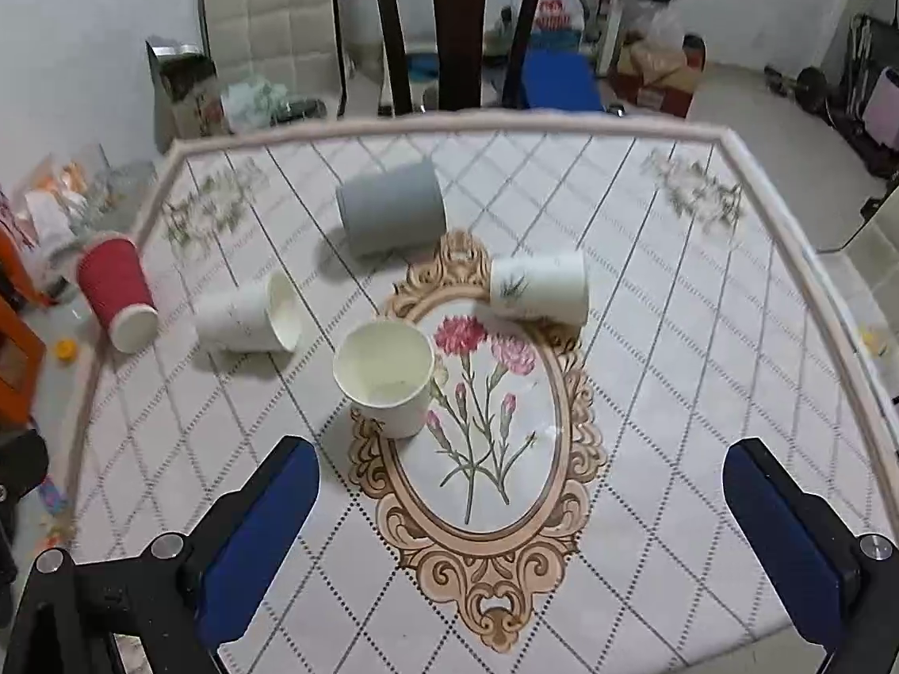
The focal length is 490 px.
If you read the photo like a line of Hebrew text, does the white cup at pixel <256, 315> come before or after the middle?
After.

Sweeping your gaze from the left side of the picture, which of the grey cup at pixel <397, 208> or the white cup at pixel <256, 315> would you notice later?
The grey cup.

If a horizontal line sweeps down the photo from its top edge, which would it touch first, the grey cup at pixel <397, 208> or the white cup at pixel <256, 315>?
The grey cup.

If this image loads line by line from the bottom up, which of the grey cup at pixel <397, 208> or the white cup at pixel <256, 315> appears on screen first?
The white cup.

